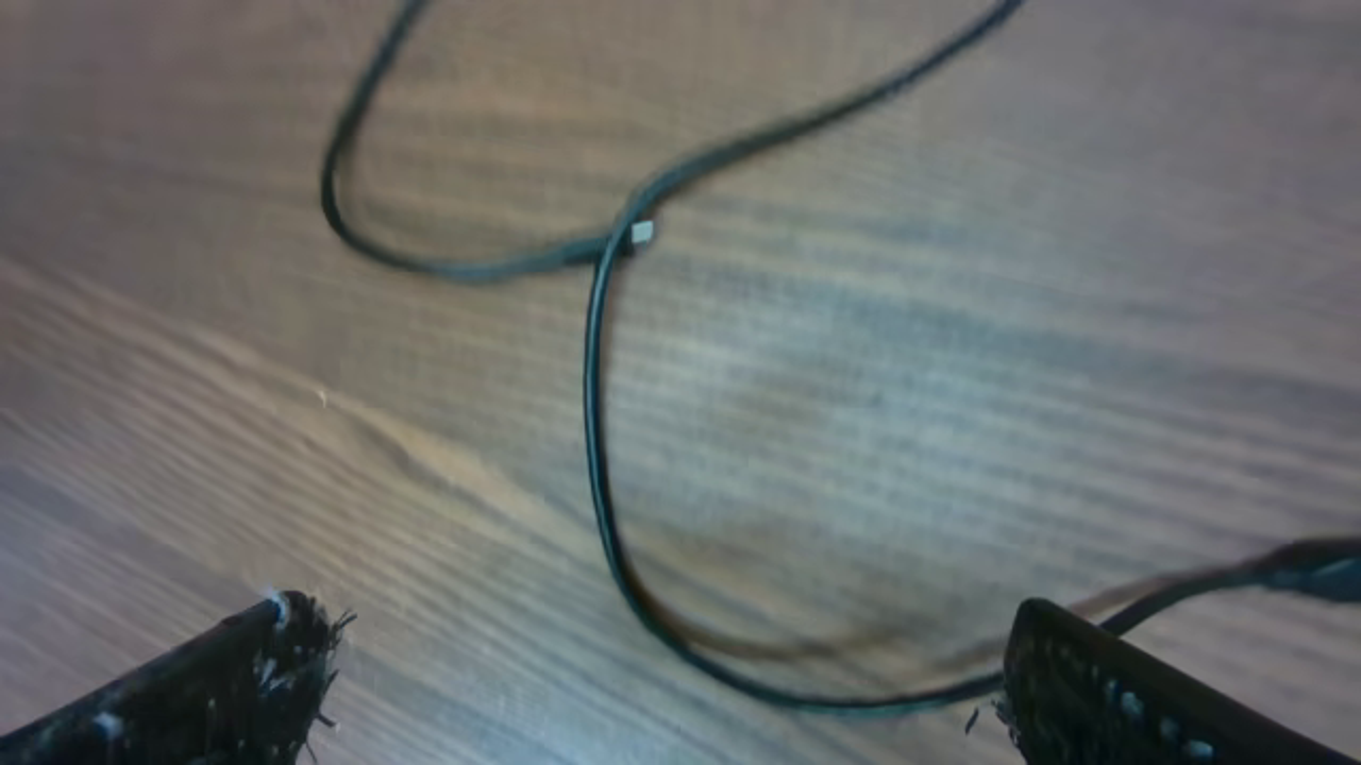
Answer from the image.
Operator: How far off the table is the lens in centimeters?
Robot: 21.4 centimeters
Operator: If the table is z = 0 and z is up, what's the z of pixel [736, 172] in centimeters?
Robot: 0.0 centimeters
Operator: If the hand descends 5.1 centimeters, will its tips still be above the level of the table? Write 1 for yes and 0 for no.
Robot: 1
